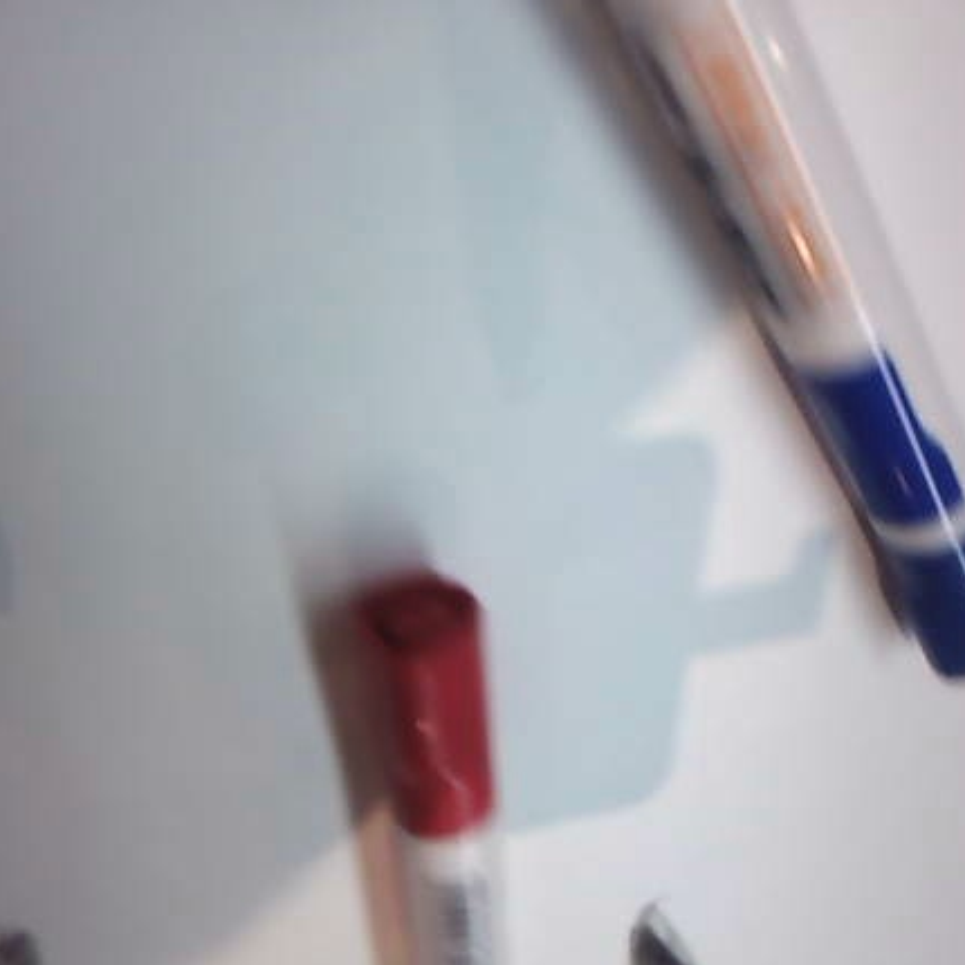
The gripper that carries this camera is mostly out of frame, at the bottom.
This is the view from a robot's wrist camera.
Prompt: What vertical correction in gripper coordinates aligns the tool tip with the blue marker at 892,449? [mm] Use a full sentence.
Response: In the gripper's frame, the vertical correction needed to align with the blue marker at 892,449 is 23 mm up.

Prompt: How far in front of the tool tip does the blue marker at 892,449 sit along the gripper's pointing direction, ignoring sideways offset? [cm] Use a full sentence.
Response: The gripper's remaining advance to be level with the blue marker at 892,449 is 5.5 cm.

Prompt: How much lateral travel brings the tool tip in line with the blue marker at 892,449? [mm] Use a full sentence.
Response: The left/right displacement of the blue marker at 892,449 relative to the tool tip is 66 mm right.

